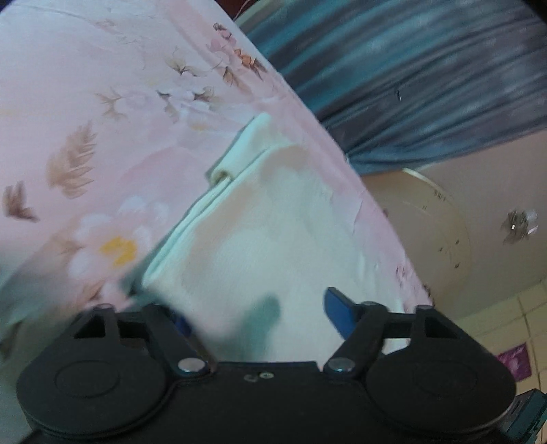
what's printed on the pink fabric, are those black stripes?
no, it has flowers and leaves
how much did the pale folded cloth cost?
can't tell from the photo
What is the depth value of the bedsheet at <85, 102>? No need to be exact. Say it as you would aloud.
Twelve centimetres
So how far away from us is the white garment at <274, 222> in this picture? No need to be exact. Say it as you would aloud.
Twenty-two centimetres
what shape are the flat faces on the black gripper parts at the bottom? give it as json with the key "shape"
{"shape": "round"}
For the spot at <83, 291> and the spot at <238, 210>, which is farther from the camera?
The spot at <238, 210>
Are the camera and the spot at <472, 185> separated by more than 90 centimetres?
Yes
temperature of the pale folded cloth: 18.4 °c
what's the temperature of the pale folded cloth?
18.4 °c
